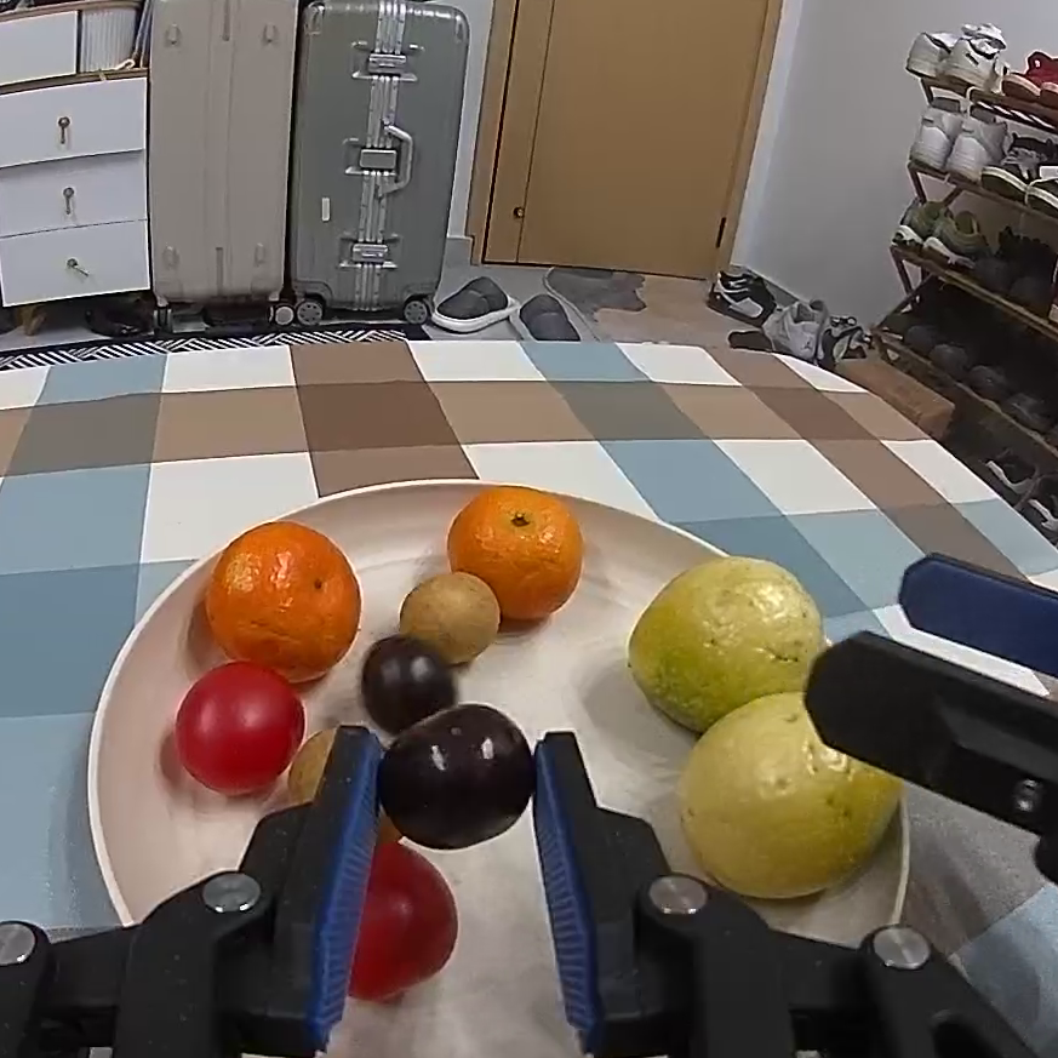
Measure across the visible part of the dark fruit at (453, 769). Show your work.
True span ≈ 2.3 cm
Endpoints: (432, 716), (482, 841)
Span in pixels = √((482 - 432)² + (841 - 716)²) = 135 px
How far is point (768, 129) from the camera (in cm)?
254.1
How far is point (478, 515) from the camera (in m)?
0.212
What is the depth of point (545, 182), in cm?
252.4
